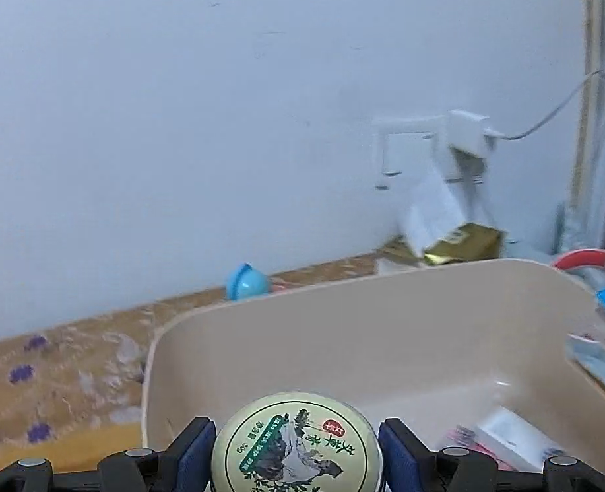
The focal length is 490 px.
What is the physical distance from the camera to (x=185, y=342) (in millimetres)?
308

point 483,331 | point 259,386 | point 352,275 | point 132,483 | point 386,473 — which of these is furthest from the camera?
point 352,275

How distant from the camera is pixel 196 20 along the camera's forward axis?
47.9 cm

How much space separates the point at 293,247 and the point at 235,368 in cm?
30.4

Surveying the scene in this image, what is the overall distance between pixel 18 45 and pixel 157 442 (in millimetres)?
428

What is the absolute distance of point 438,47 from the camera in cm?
58.7

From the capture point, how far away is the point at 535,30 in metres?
0.63

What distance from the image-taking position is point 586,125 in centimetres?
71.4

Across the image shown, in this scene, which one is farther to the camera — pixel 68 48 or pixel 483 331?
pixel 68 48

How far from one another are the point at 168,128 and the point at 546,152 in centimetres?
57.4

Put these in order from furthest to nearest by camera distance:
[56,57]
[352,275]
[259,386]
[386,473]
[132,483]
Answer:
[352,275] > [56,57] > [259,386] > [386,473] > [132,483]

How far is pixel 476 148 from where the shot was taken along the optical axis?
1.955 ft

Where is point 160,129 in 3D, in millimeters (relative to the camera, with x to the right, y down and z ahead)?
(-153, -129, 512)

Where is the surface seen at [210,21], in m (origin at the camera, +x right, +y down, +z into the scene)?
(-0.097, -0.244, 0.484)

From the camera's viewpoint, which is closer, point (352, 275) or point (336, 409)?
point (336, 409)

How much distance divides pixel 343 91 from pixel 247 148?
0.438 feet

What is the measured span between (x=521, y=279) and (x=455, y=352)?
8.2 cm

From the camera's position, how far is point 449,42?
0.59 metres

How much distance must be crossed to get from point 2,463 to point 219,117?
0.41 metres

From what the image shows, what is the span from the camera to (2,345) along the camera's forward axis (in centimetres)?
49.5

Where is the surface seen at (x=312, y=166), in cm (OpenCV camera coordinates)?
(1.2, -9.7, 59.2)

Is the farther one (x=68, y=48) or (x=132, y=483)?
(x=68, y=48)

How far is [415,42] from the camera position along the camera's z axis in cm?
57.4
